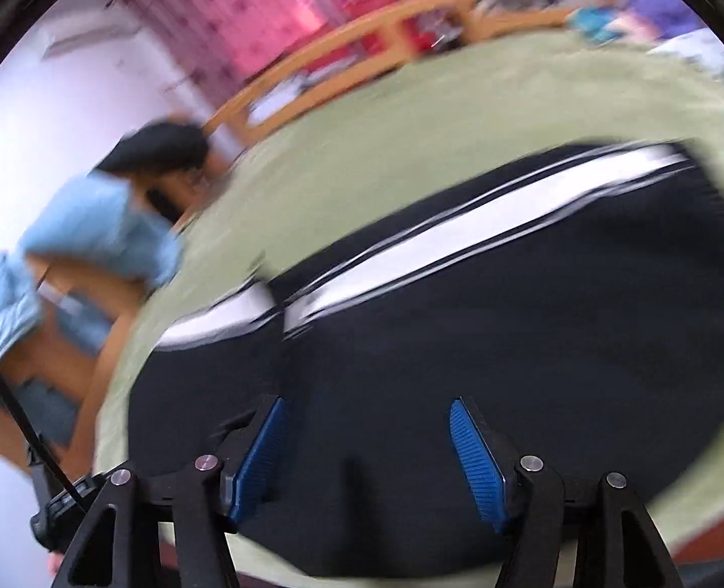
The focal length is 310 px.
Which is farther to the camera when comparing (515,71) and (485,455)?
(515,71)

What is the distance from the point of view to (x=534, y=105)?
1.245ft

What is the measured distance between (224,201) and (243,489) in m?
0.99

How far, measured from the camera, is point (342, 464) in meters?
0.17

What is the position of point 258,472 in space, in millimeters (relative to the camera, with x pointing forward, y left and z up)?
(75, 30, -50)

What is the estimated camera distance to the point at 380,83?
89.6cm

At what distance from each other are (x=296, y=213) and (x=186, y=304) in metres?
0.28

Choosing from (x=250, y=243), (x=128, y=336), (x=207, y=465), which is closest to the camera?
(x=207, y=465)

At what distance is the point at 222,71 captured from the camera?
6.014 ft

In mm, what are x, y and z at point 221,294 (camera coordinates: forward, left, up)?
(475, 230, 3)

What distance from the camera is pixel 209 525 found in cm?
4.7

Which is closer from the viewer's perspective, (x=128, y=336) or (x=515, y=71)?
(x=515, y=71)

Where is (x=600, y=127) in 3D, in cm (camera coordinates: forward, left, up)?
(27.8, -31.1, 23.2)

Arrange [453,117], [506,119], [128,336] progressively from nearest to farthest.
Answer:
[506,119] → [453,117] → [128,336]

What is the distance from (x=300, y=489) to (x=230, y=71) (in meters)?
2.72

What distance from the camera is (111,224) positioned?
0.54 meters

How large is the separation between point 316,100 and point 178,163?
0.53 meters

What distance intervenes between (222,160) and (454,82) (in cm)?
98.7

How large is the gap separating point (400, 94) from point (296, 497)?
0.87 metres

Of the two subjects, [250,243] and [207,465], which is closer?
[207,465]

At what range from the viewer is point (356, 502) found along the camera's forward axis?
153mm

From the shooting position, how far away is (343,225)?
398 mm

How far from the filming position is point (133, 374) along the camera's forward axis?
0.50m
